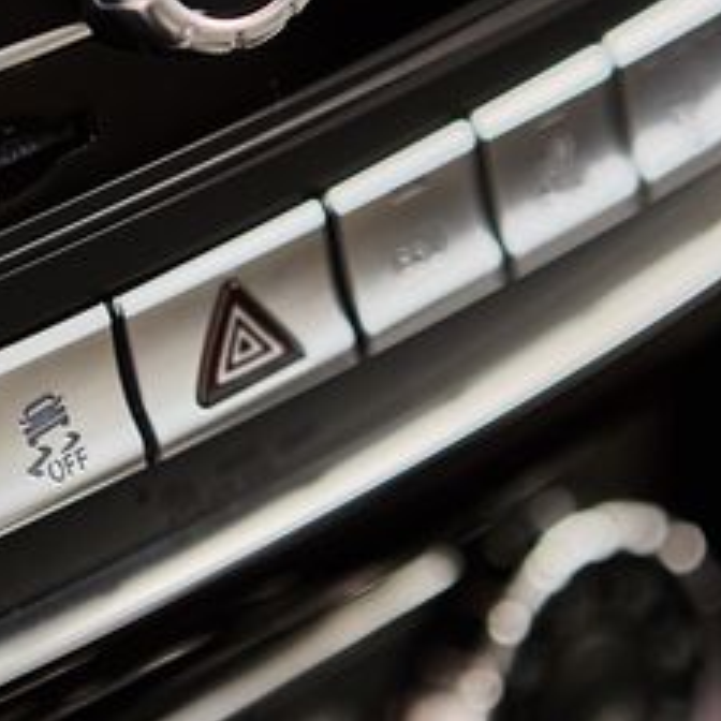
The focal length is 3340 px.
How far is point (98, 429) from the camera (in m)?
0.351
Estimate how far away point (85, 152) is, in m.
0.345
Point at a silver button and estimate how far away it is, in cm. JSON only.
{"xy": [236, 329], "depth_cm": 35.8}
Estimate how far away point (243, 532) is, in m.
0.369
